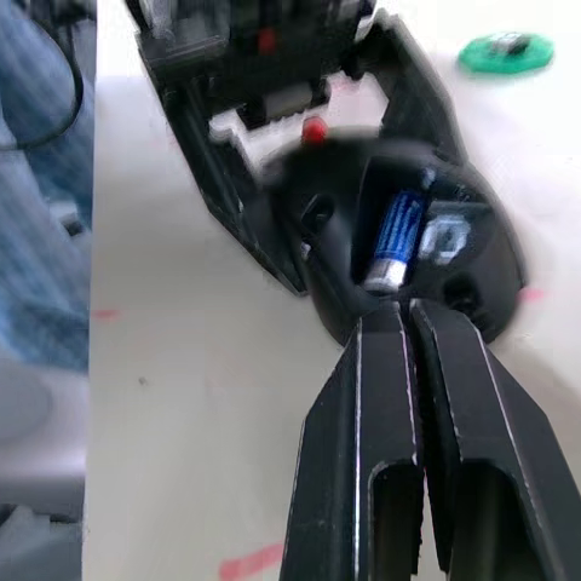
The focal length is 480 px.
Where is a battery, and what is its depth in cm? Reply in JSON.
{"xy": [396, 247], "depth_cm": 11.9}
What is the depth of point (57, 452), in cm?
29.7
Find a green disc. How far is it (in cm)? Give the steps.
Pixel: (502, 53)
Endpoints: (460, 53), (552, 53)
Size in pixels = 552 − 460 = 92 px
Actual size ≈ 4.3 cm
Depth = focal length × actual size ÷ size in pixels = 480 × 4.3 ÷ 92 = 22.4 cm
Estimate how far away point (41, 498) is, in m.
0.279
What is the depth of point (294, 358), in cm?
12.3
